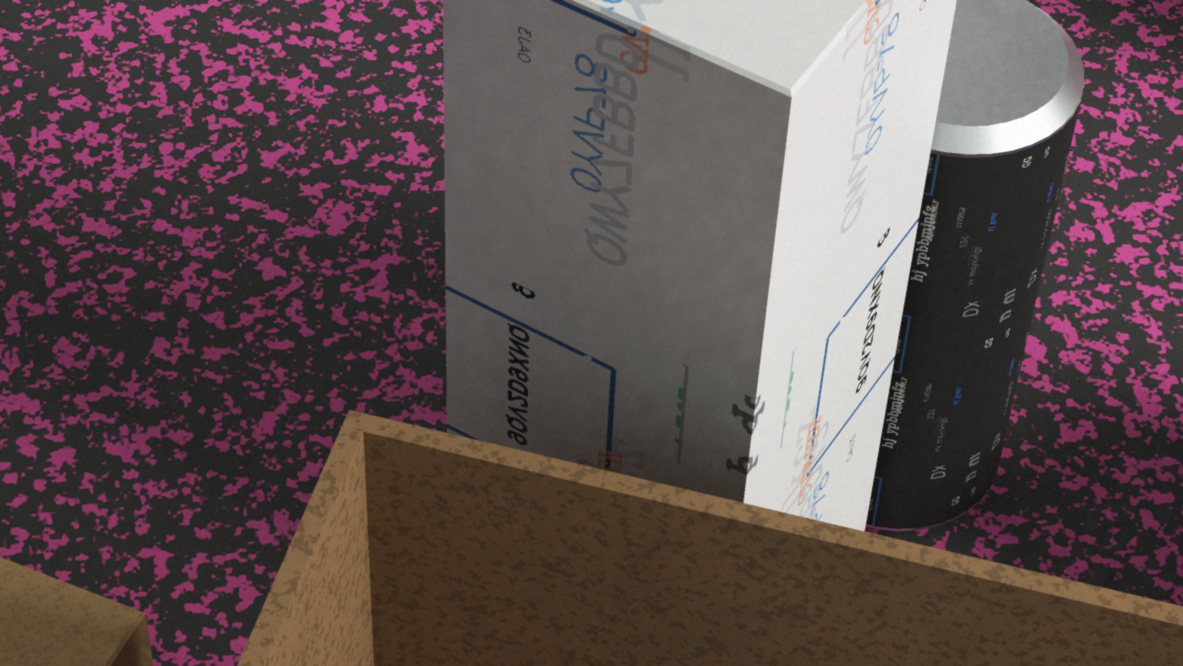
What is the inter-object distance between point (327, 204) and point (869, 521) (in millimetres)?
172

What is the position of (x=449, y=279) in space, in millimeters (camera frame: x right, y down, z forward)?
(-28, -11, 560)

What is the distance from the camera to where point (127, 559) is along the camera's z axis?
2.155 ft

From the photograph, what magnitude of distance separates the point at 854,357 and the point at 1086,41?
0.238 meters

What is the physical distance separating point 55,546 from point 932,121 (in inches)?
9.36

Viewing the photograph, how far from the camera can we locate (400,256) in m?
0.724

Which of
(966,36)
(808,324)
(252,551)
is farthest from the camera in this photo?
(252,551)

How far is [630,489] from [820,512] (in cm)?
10.0

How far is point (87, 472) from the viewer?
0.674 metres

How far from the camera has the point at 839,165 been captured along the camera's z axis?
0.513 meters

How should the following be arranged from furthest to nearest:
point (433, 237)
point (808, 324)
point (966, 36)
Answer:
point (433, 237) → point (966, 36) → point (808, 324)

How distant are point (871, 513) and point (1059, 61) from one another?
13.0cm

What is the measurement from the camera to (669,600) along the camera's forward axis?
0.543 meters

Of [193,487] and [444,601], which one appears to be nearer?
[444,601]

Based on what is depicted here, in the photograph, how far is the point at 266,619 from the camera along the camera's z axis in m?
0.500

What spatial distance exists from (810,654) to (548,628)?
5.4 centimetres

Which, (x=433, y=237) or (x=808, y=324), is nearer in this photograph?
(x=808, y=324)

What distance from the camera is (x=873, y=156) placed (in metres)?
0.530

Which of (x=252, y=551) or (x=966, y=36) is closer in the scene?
(x=966, y=36)

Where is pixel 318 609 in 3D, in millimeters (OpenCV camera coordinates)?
(-51, 52, 526)

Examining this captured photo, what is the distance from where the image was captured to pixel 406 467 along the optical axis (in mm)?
535

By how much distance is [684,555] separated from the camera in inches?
20.91

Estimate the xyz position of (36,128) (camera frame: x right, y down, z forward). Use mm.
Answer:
(-149, -55, 751)
